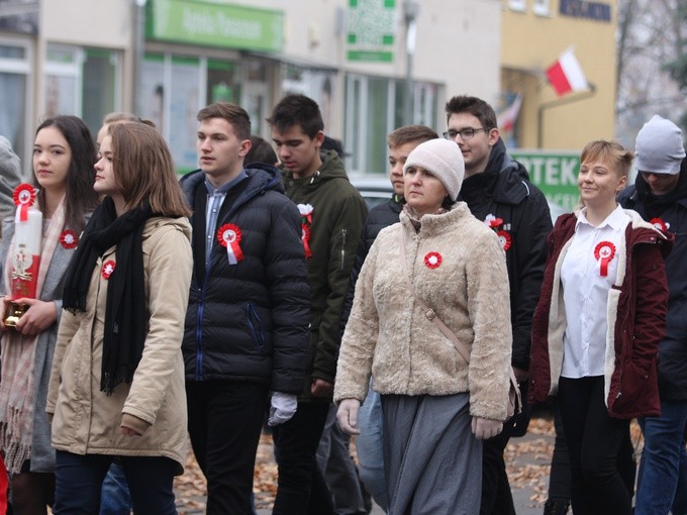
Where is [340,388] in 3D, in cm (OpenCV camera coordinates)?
(-1, 52, 1107)

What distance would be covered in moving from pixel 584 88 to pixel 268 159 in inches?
2282

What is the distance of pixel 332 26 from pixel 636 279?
44611mm

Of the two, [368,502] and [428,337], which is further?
[368,502]

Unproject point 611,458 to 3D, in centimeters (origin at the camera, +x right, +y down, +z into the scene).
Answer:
(118, 89, 1217)

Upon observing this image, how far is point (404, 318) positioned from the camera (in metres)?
10.8

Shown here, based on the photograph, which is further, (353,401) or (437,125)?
(437,125)

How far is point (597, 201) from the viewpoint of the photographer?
1243 cm

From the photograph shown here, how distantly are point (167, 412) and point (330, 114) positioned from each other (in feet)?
157

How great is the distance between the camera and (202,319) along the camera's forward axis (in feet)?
38.3

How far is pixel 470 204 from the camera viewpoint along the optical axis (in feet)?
41.7

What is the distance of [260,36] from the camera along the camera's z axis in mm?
52178

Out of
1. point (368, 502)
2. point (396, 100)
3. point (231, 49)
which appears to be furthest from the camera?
point (396, 100)

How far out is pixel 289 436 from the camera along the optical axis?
13135mm

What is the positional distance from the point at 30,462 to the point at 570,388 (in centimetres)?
249

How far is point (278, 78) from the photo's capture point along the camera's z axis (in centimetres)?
5424

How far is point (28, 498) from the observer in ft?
38.0

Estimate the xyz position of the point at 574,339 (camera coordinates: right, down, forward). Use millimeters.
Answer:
(1022, 364, 12249)

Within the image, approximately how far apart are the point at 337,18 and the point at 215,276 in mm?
44808

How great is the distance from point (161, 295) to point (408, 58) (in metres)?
49.9

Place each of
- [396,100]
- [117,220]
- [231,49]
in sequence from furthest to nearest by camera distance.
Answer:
[396,100] > [231,49] > [117,220]

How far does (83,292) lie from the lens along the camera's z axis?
1052cm

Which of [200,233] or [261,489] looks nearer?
[200,233]
